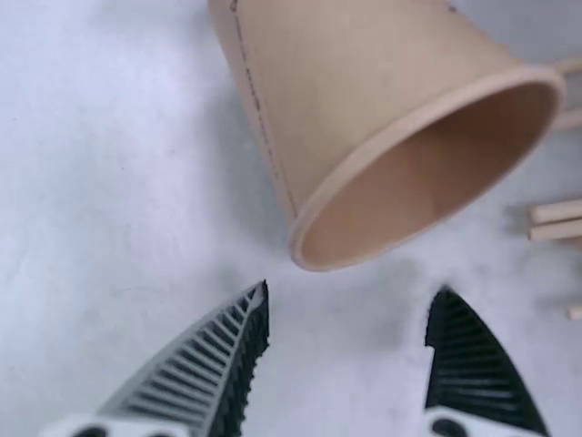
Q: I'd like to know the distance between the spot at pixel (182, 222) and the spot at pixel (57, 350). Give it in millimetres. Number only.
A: 72
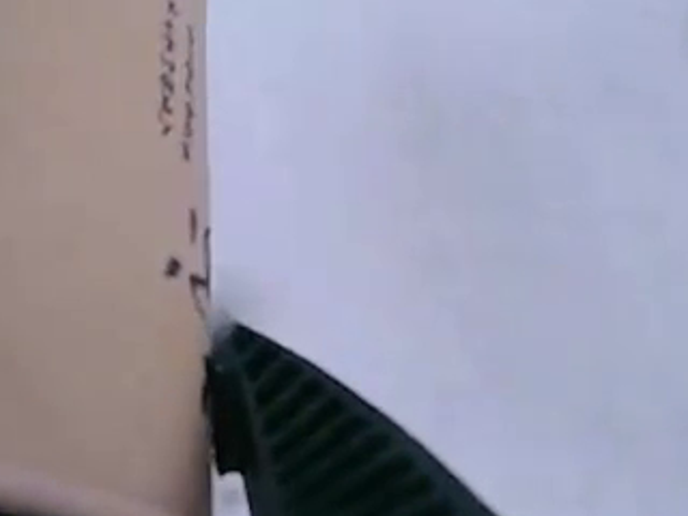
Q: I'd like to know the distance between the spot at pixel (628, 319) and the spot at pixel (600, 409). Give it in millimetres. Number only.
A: 13
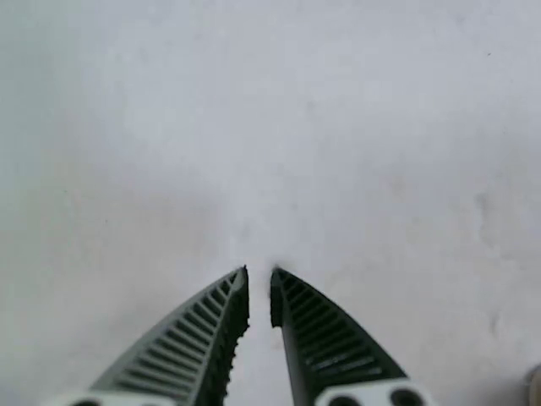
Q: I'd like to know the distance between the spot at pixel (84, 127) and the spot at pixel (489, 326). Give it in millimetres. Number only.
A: 206
